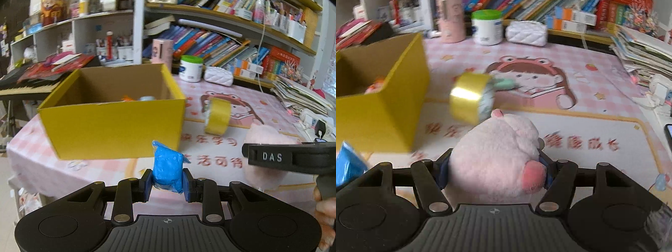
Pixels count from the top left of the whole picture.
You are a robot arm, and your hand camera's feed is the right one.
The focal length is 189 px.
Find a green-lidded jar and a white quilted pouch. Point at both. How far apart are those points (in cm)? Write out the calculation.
Green-lidded jar: pixel (487, 27), depth ≈ 52.3 cm
White quilted pouch: pixel (526, 33), depth ≈ 53.5 cm
Gap across the image ≈ 11.9 cm
Depth gap = 53.5 − 52.3 = 1.2 cm
Straight-line distance = √(gap across the image² + depth gap²) = √(11.9² + 1.2²) = 12.0 cm
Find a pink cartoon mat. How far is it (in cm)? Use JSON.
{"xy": [588, 121], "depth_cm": 31.8}
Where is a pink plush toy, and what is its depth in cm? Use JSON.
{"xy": [497, 160], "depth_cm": 10.4}
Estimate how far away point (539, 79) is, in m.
0.42
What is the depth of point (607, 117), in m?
0.33
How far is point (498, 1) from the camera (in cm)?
62.3
